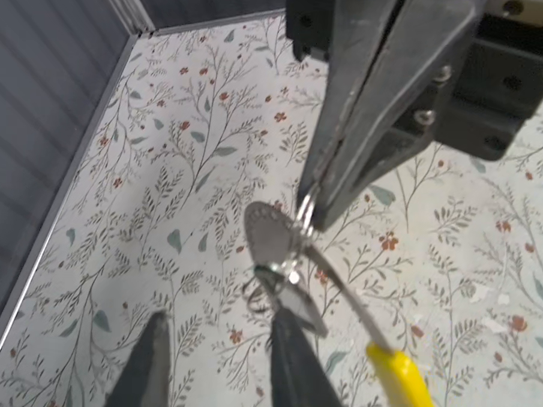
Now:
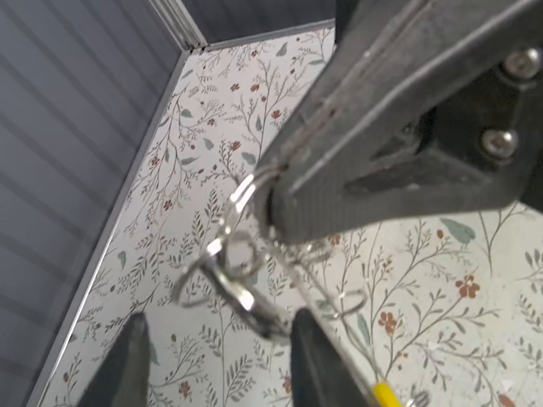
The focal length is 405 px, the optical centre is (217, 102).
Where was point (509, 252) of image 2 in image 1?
[422, 210]
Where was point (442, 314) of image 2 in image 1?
[368, 265]
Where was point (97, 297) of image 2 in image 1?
[45, 273]
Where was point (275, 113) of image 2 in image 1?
[223, 95]
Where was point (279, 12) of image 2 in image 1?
[227, 1]
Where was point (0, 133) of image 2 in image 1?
out of view
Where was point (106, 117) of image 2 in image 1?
[53, 97]
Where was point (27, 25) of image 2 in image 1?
out of view
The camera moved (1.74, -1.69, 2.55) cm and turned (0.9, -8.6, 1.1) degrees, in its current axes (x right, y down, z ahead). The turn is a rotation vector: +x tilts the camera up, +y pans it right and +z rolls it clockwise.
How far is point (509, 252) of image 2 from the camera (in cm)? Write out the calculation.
In image 1: (422, 210)
Lens distortion: small, but non-square pixels can throw off triangulation
Depth by eye: about 36.0 cm
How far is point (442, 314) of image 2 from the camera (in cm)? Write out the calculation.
In image 1: (368, 265)
Lens distortion: small, but non-square pixels can throw off triangulation
Depth by eye: about 35.5 cm
